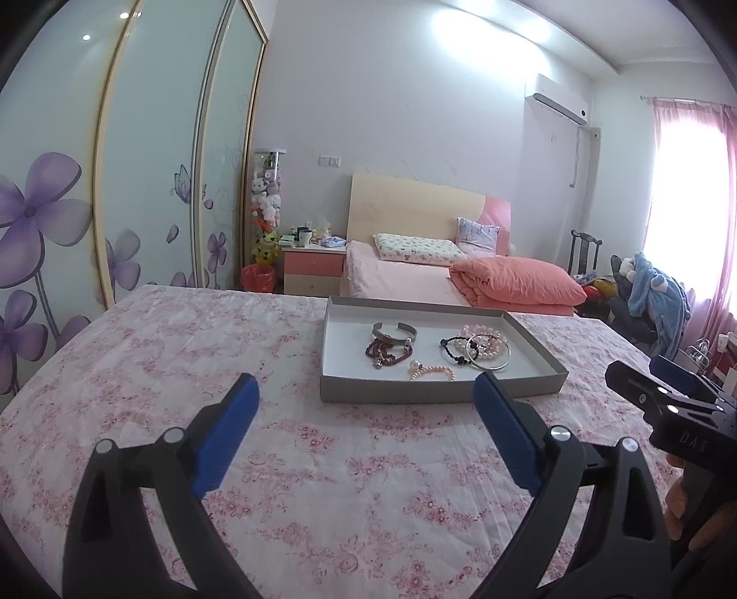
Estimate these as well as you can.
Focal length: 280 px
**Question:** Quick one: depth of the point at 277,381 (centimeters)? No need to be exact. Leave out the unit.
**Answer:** 30

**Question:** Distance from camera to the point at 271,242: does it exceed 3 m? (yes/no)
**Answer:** no

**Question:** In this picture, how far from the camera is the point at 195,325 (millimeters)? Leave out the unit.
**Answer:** 374

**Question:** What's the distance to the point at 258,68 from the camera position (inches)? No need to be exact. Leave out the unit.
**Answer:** 63

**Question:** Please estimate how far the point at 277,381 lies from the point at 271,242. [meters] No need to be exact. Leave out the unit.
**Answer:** 1.93

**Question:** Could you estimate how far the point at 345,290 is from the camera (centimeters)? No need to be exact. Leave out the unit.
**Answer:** 181

